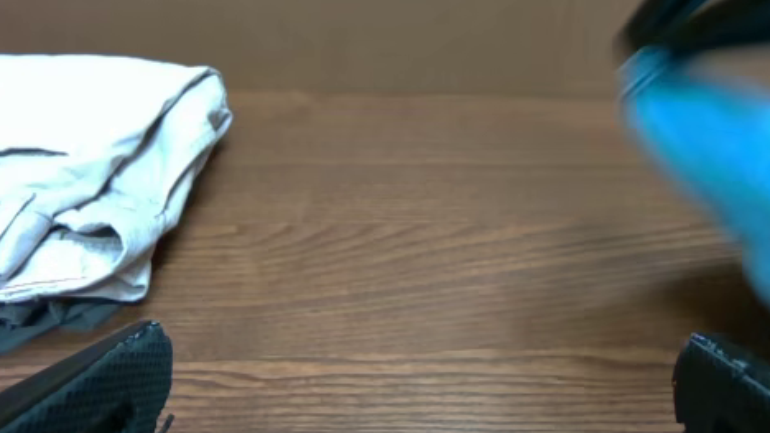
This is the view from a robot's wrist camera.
Quick one: fingertip distance to the fabric at 55,144? A rough figure will do. Spell it out.
=> thirty-six centimetres
